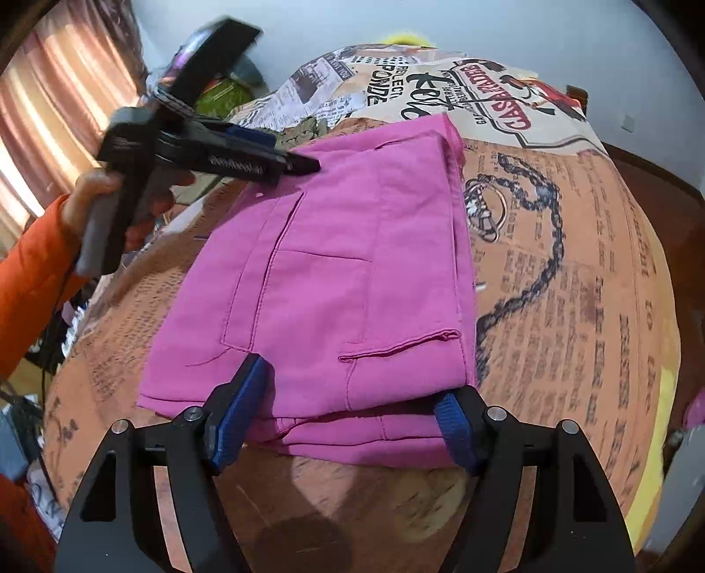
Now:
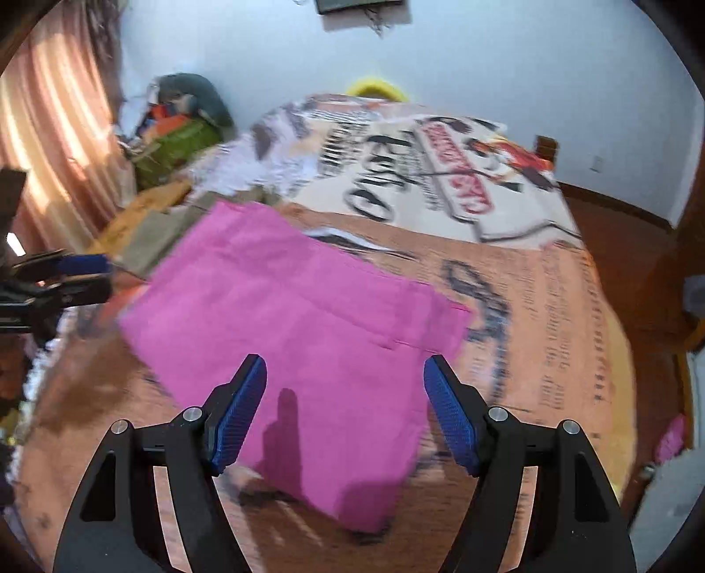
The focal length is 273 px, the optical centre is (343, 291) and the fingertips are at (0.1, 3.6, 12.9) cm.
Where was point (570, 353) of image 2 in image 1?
[615, 229]
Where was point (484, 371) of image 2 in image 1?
[544, 231]
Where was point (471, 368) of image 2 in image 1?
[533, 229]
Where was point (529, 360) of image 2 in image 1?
[581, 228]
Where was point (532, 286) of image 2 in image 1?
[573, 176]
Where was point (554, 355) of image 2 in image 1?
[601, 228]
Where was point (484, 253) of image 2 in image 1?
[529, 153]
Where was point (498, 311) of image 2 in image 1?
[548, 188]
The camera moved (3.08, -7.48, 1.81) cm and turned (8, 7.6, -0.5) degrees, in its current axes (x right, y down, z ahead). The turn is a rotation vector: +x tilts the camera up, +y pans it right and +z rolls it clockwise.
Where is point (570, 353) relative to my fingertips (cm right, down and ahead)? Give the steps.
Same point in image 1: (615, 229)
Lens distortion: too large to triangulate
Estimated depth ≈ 14.9 cm
Right of the camera ≈ 17.2 cm
Down from the camera ≈ 4.7 cm
Offset = (right, down, depth) - fingertips = (17.2, 4.7, 14.9) - (0.1, 3.6, 12.9) = (17.1, 1.1, 2.0) cm
Between the fingers? no
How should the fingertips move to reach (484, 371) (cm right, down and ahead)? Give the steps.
Same point in image 1: (544, 231)
Lens distortion: too large to triangulate
Estimated depth ≈ 16.5 cm
Right of the camera ≈ 9.8 cm
Down from the camera ≈ 5.5 cm
Offset = (right, down, depth) - fingertips = (9.8, 5.5, 16.5) - (0.1, 3.6, 12.9) = (9.7, 1.9, 3.6) cm
Between the fingers? no
